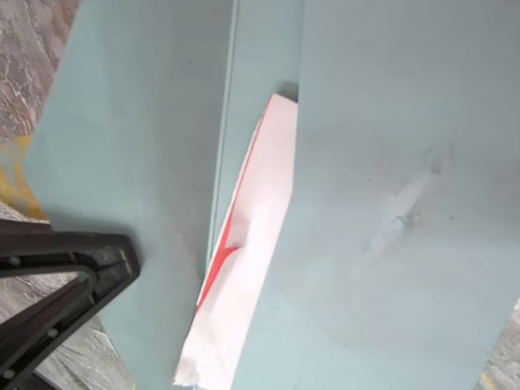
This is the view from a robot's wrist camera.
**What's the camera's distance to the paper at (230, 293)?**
Roughly 16.3cm

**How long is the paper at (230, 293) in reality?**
Roughly 13.0cm

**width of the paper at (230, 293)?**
Roughly 2.3cm

